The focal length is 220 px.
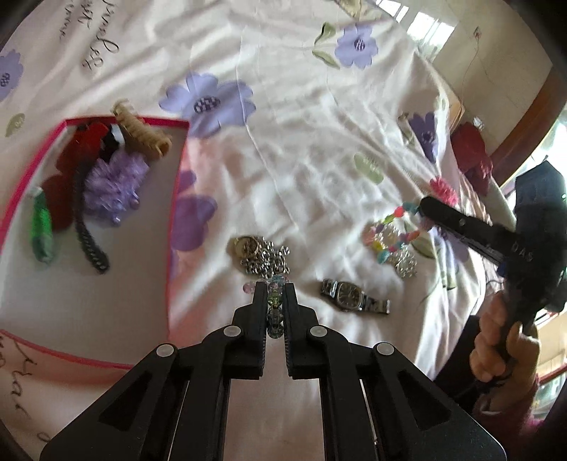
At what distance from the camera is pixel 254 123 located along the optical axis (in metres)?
0.32

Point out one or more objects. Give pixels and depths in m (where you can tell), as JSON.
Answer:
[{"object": "gold-faced watch", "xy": [248, 245], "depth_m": 0.211}, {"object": "dark chain-like strip", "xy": [89, 244]}, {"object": "steel watch", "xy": [349, 296], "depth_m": 0.207}]

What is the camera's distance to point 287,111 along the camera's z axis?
0.35 metres

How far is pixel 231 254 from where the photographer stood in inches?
8.03

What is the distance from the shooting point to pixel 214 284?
0.18m

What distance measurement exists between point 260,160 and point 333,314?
0.685ft

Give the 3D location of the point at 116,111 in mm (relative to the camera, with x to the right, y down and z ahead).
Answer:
(-192, -150, 184)

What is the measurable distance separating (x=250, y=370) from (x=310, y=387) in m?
0.11

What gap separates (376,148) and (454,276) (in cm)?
29.2

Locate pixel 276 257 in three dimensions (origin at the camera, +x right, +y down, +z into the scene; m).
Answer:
(0.003, 0.023, 0.214)

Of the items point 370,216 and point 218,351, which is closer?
point 218,351

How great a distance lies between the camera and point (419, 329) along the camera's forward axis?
0.19 metres

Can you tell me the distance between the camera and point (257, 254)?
209mm

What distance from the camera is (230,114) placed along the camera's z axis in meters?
0.31

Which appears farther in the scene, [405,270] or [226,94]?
[226,94]

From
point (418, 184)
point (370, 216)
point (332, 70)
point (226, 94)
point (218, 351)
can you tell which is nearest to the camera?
point (218, 351)

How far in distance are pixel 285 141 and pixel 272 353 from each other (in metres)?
0.29

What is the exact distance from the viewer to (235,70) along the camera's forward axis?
341 mm
